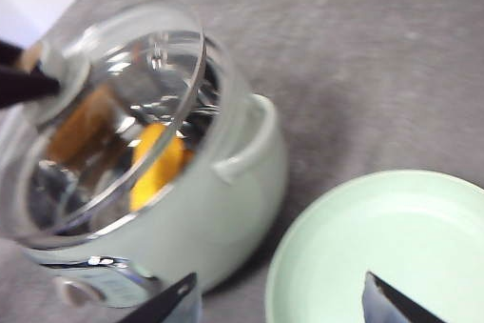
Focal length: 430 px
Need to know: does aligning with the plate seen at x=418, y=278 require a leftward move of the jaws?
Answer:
no
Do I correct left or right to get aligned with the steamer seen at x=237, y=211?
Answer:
Left for the steamer seen at x=237, y=211.
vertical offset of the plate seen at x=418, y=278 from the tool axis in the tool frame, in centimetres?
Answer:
The up/down move of the end effector in its own frame that lines it up with the plate seen at x=418, y=278 is 10.1 cm down.
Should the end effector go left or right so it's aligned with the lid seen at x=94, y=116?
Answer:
Pretty sure it's left.
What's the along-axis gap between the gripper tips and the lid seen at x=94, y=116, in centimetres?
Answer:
It's 30.6 cm.
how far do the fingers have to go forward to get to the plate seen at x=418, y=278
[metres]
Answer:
0.168 m more.
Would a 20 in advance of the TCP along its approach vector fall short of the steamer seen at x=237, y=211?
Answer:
no
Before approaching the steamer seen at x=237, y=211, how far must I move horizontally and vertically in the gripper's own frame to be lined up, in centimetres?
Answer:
Move the gripper 3.6 cm to the left and 5.9 cm down.
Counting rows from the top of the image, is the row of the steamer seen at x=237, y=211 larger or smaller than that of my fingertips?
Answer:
The row number is smaller for the steamer seen at x=237, y=211.
